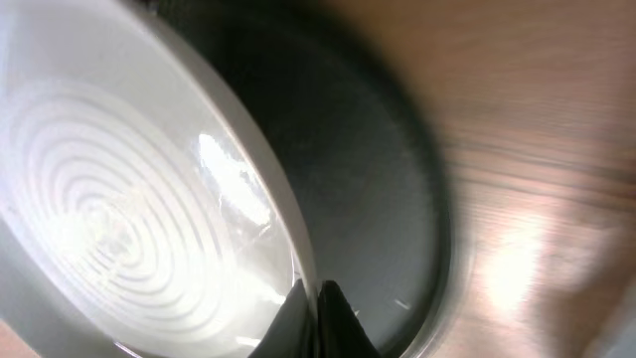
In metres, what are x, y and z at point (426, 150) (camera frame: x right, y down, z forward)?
(0.070, -0.017, 0.201)

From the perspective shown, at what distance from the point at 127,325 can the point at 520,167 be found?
0.227m

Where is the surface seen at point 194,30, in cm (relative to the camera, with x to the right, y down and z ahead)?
(-7.5, -9.1, 19.8)

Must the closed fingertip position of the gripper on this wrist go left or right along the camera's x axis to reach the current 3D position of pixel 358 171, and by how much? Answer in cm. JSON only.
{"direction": "right", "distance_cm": 2.9}

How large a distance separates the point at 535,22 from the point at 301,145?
0.148 m

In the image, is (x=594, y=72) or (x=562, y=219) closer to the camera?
(x=594, y=72)

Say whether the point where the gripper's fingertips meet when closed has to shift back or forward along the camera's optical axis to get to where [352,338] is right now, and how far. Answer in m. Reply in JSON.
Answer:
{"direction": "back", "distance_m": 0.034}

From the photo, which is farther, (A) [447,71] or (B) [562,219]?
(B) [562,219]

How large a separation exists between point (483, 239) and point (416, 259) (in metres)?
0.047

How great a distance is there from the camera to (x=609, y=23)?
16.8 cm

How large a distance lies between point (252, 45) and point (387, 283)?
0.190 meters

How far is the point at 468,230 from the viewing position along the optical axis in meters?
0.219

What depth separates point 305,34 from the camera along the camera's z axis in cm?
18.9

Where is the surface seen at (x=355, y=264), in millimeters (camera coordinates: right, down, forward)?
(30, 64, 238)

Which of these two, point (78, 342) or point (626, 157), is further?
point (626, 157)

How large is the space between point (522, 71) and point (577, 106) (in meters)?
0.039

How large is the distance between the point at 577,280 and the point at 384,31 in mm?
213

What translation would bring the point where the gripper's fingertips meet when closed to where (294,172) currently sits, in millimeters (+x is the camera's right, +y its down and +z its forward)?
(-14, -39, 126)

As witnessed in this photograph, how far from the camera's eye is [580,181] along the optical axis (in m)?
0.197

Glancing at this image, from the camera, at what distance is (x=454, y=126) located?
197mm

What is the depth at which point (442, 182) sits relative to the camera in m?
0.208

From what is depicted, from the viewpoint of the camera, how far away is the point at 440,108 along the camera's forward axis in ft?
0.639

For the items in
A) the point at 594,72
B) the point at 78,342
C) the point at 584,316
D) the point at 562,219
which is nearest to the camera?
the point at 78,342

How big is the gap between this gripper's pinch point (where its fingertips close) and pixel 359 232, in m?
0.137

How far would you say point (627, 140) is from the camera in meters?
0.185

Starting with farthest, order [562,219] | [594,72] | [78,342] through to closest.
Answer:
[562,219], [594,72], [78,342]

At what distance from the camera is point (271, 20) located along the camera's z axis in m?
0.189
